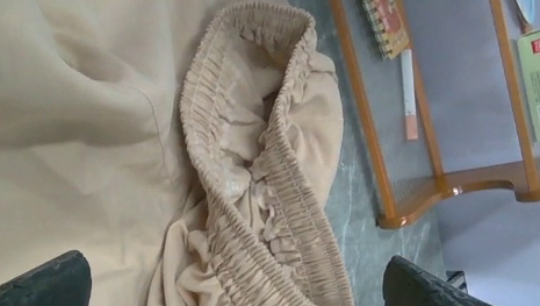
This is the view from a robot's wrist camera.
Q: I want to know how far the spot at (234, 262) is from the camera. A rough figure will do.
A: Approximately 27 cm
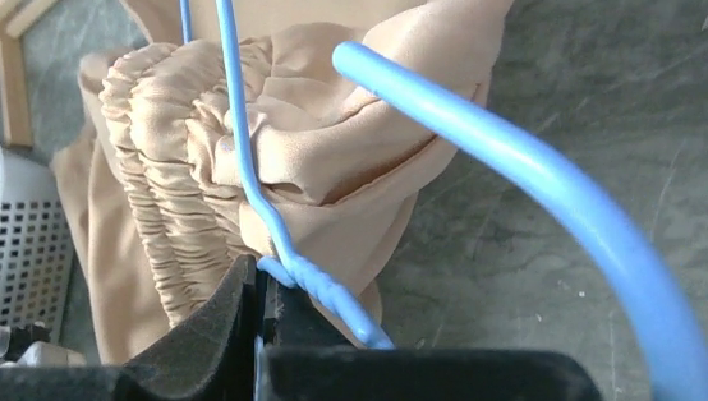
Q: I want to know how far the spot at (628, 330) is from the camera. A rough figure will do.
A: Approximately 28 cm
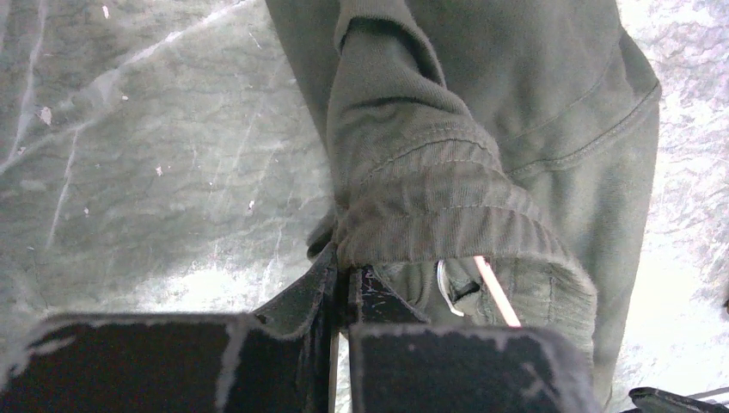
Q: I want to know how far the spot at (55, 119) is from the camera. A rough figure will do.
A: Approximately 16 cm
